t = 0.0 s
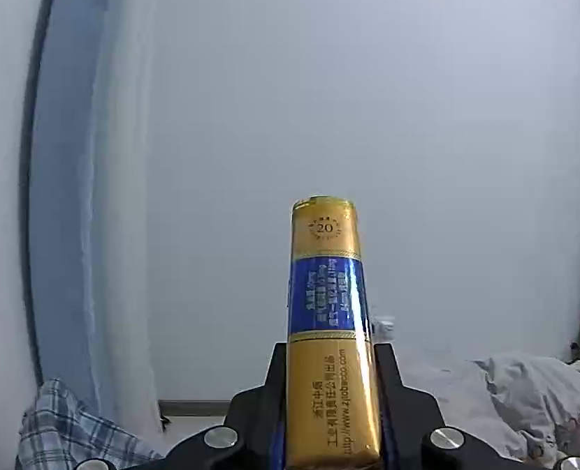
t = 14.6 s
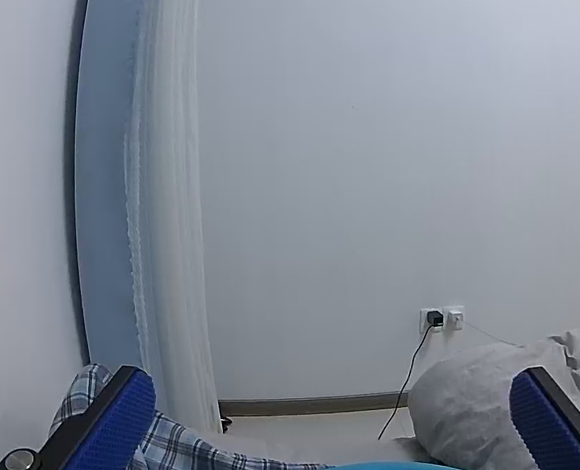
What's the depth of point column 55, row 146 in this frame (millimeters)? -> 769 millimeters.
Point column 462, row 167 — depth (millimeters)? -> 1414 millimeters.
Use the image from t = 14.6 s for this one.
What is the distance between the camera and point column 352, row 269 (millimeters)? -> 1458 millimeters.
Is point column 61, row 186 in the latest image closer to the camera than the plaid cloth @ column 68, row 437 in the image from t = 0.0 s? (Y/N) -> N.
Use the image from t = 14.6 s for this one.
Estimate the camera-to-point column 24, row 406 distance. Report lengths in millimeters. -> 593 millimeters.
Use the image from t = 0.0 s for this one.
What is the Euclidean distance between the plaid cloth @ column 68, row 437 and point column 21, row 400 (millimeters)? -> 367 millimeters.
